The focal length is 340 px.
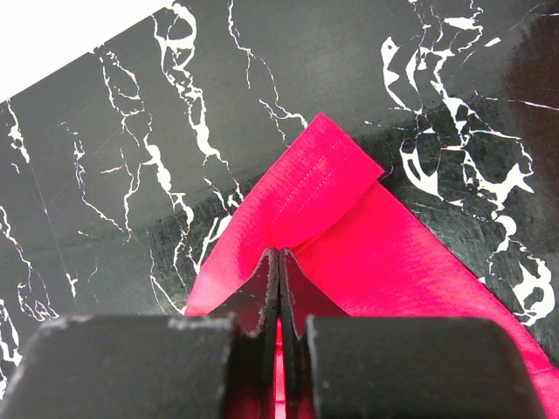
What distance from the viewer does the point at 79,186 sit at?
21.7 cm

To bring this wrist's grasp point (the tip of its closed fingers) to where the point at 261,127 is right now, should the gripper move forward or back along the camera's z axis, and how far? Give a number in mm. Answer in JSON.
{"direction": "forward", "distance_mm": 34}

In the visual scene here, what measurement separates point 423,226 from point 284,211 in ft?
0.221

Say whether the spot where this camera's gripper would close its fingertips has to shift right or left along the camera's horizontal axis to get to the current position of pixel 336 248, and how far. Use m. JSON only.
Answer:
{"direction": "right", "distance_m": 0.029}

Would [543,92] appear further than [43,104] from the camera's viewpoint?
No

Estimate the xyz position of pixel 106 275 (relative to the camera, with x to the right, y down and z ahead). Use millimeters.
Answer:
(-113, 40, 218)

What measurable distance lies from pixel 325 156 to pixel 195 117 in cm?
8.1

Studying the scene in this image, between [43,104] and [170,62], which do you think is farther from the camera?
[43,104]

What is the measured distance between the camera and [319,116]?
16.9cm

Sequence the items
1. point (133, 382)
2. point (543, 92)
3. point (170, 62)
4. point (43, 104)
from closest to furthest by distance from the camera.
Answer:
point (133, 382), point (543, 92), point (170, 62), point (43, 104)

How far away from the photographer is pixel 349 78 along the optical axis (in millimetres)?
169

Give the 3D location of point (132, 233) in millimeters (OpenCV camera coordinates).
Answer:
(-93, 12, 210)

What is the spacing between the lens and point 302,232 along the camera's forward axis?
166 mm

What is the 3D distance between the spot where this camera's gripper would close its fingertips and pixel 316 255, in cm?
3.2

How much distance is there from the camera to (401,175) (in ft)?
0.546

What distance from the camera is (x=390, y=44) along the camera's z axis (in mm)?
163

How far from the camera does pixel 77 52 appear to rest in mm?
209

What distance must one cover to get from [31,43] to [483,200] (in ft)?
0.924

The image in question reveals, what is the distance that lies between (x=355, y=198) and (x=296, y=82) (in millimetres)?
67

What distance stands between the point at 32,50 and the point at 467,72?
0.256 m

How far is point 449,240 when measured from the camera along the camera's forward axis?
16.3 centimetres

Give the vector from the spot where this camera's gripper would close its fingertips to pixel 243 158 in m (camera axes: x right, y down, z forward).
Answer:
(-0.020, -0.049, 0.038)

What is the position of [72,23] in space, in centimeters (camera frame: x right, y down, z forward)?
(-12.9, -11.7, 20.8)

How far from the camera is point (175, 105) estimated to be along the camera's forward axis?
19.5cm

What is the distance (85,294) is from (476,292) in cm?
23.1

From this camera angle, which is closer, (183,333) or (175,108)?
(183,333)

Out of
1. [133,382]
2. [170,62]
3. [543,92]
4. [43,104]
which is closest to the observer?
[133,382]
